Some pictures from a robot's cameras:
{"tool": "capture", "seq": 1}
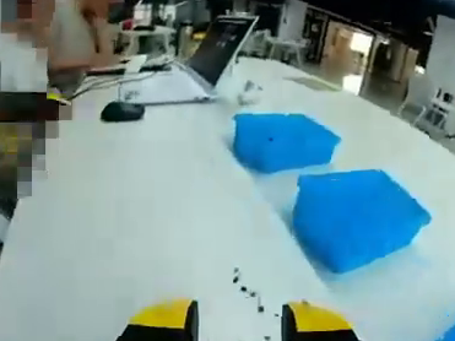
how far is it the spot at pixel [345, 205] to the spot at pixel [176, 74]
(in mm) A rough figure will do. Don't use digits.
Seven hundred fifty-nine millimetres.
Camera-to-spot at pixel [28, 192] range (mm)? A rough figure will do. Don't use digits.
Two hundred ninety-five millimetres.
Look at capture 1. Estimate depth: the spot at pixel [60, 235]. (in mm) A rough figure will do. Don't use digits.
Two hundred forty-six millimetres.
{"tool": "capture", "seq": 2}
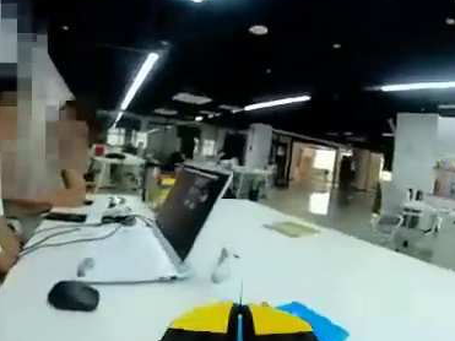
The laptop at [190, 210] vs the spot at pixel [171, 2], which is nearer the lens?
The laptop at [190, 210].
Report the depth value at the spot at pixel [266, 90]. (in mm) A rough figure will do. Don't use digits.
Four thousand six hundred sixty-nine millimetres.
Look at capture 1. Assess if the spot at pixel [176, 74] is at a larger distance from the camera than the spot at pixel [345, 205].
Yes.
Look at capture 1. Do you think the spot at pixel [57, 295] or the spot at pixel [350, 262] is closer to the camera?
The spot at pixel [57, 295].
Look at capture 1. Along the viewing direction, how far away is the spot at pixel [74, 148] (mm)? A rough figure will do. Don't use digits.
Four hundred five millimetres.
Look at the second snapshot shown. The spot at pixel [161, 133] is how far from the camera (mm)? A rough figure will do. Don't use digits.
Five thousand one hundred seventy-five millimetres.
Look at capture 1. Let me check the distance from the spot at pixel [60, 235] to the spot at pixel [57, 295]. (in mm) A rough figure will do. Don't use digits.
Eighty millimetres.
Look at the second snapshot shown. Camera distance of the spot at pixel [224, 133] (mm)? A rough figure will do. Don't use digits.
Five thousand sixty-three millimetres.
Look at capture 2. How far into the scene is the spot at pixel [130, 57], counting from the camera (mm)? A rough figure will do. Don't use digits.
Three thousand seven hundred fifty-seven millimetres.
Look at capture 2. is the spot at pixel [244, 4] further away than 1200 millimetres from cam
Yes.
